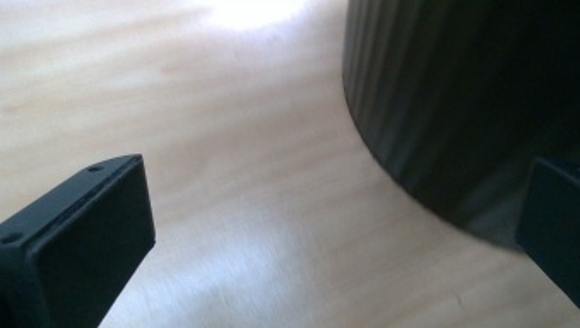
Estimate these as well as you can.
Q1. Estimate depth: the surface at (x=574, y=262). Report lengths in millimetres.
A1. around 69 mm

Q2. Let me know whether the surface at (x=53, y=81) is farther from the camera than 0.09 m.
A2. yep

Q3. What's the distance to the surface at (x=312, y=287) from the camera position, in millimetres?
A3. around 146 mm

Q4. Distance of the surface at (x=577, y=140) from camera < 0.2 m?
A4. yep

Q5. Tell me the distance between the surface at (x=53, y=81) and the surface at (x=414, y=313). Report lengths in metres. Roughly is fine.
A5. around 0.20 m

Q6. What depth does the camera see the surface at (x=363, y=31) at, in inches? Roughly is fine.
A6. around 6 in

